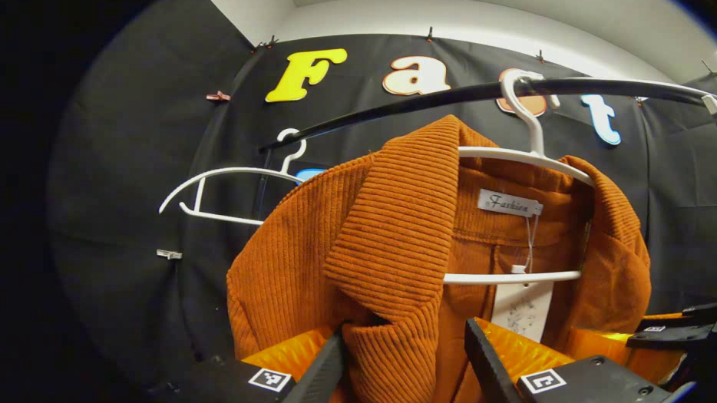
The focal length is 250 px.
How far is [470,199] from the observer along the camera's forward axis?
0.515 ft

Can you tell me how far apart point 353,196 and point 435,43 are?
3.289 ft

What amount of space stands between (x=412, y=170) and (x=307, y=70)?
94.1cm

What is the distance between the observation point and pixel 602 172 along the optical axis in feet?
1.68

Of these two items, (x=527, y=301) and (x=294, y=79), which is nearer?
(x=527, y=301)

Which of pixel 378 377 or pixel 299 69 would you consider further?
pixel 299 69

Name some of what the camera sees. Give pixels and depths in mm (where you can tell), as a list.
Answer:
- empty white hanger (227,193)
- dark rail (611,87)
- orange corduroy jacket (381,251): 108 mm

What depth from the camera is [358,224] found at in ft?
0.38

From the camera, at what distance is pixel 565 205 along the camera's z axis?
0.14 m

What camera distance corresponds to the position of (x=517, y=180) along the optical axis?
0.15m

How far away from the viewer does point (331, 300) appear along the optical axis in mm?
123

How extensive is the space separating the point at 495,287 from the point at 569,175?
11.8cm

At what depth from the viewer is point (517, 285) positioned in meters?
0.14

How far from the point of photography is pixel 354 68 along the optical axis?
0.79 metres

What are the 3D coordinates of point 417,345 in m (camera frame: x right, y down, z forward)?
(0.024, 0.077, 0.095)

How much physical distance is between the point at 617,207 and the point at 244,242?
2.976ft

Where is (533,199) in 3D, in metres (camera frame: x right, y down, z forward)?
(0.131, -0.003, 0.150)

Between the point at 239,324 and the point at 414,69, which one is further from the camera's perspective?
the point at 414,69
